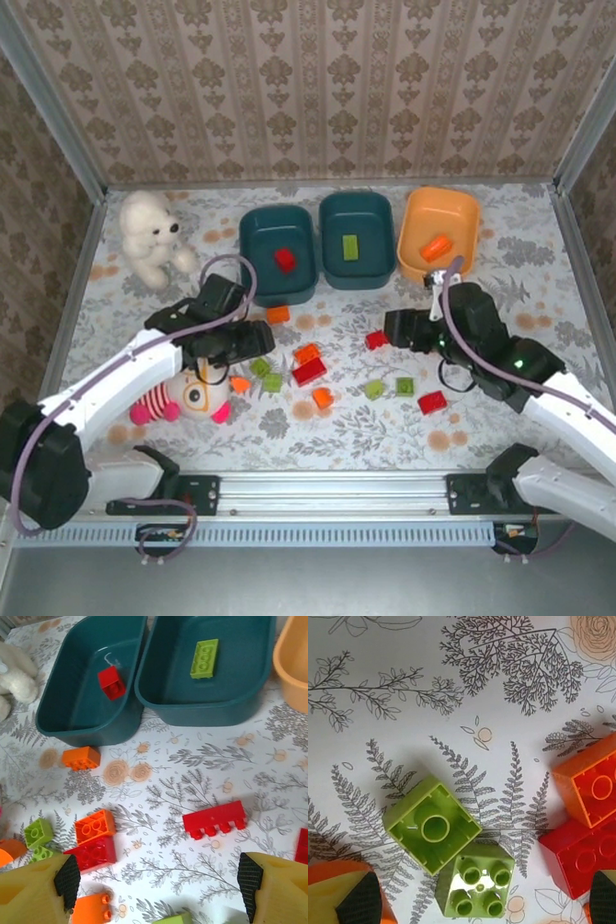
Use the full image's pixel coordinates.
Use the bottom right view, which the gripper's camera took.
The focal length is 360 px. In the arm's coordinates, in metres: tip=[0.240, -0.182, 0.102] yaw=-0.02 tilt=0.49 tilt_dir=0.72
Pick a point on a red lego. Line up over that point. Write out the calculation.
Red lego: at (599, 845)
Going straight down, the gripper lands at: (426, 816)
Gap right in the image ≈ 0.094 m
Gap up in the image ≈ -0.027 m
Image right, in the arm's axes = (cos(yaw), sin(yaw)) = (cos(-0.02), sin(-0.02)) = (1.000, -0.020)
Image up, in the arm's axes = (-sin(yaw), cos(yaw)) = (0.020, 1.000)
Move = gap right × image right + gap up × image up = 0.094 × (1.000, -0.020) + (-0.027) × (0.020, 1.000) = (0.093, -0.029) m
Target = tip + move = (0.240, -0.182) + (0.093, -0.029) = (0.333, -0.211) m
Distance to move = √(0.093² + (-0.029)²) = 0.097 m
Lined up to begin with (within 0.02 m)? 0.097 ≥ 0.02, so no
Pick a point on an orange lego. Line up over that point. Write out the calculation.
Orange lego: at (608, 779)
Going straight down, the gripper lands at: (426, 816)
Gap right in the image ≈ 0.097 m
Gap up in the image ≈ 0.010 m
Image right, in the arm's axes = (cos(yaw), sin(yaw)) = (cos(-0.02), sin(-0.02)) = (1.000, -0.020)
Image up, in the arm's axes = (-sin(yaw), cos(yaw)) = (0.020, 1.000)
Move = gap right × image right + gap up × image up = 0.097 × (1.000, -0.020) + 0.010 × (0.020, 1.000) = (0.097, 0.008) m
Target = tip + move = (0.240, -0.182) + (0.097, 0.008) = (0.337, -0.174) m
Distance to move = √(0.097² + 0.008²) = 0.097 m
Lined up to begin with (within 0.02 m)? 0.097 ≥ 0.02, so no
